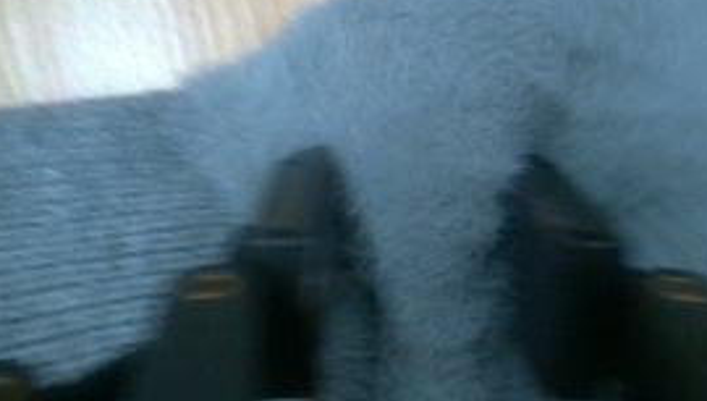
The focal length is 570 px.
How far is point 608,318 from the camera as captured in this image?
71 millimetres

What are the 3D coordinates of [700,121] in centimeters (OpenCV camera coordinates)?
(5.6, -1.3, 9.1)

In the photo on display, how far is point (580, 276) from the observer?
0.230ft

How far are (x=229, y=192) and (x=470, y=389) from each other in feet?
0.165

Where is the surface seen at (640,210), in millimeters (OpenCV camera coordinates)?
(47, 2, 93)

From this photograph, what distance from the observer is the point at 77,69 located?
0.460 feet

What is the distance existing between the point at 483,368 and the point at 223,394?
0.169ft

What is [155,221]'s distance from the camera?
92 mm

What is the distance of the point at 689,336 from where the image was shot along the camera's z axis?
0.204 feet

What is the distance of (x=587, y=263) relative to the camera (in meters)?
0.070

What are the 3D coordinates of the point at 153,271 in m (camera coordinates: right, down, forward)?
(-0.031, 0.011, 0.090)

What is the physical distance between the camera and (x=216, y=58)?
14.0cm

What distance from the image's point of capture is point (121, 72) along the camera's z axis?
0.459 ft

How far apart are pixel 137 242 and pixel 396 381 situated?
4.7cm

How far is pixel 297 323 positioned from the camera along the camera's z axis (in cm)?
7.1
